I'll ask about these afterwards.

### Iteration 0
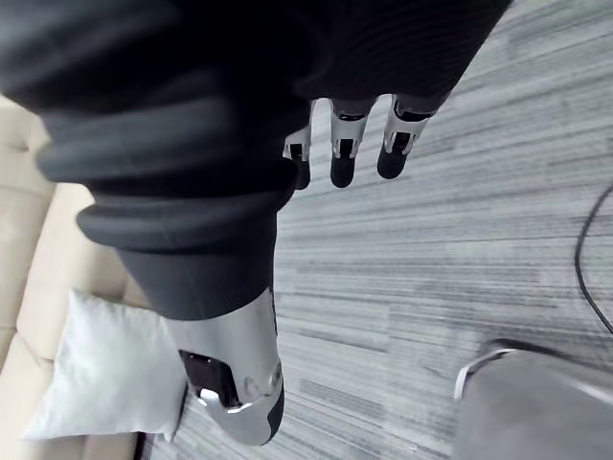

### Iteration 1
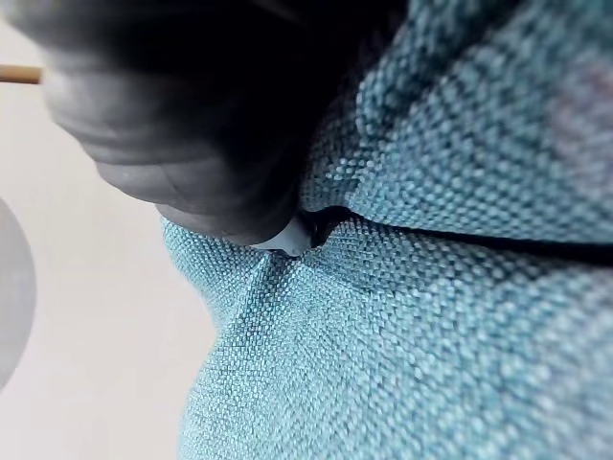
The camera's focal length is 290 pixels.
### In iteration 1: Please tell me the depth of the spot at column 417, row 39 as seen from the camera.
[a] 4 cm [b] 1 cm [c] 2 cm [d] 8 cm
a

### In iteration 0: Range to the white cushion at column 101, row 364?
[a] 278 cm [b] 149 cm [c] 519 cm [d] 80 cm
d

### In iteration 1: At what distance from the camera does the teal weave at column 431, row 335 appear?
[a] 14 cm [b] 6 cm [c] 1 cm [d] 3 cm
b

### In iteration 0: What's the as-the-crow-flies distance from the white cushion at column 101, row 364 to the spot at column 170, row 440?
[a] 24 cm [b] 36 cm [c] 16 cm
b

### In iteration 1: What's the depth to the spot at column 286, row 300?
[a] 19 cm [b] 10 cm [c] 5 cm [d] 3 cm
b

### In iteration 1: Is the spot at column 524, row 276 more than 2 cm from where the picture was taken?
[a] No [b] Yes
b

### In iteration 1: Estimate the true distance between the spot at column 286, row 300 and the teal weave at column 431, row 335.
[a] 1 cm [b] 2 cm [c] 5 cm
c

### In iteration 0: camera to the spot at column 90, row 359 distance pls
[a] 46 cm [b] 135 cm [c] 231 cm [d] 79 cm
d

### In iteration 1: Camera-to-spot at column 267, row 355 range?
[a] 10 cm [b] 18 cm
a

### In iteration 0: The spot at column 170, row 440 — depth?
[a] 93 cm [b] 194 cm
a

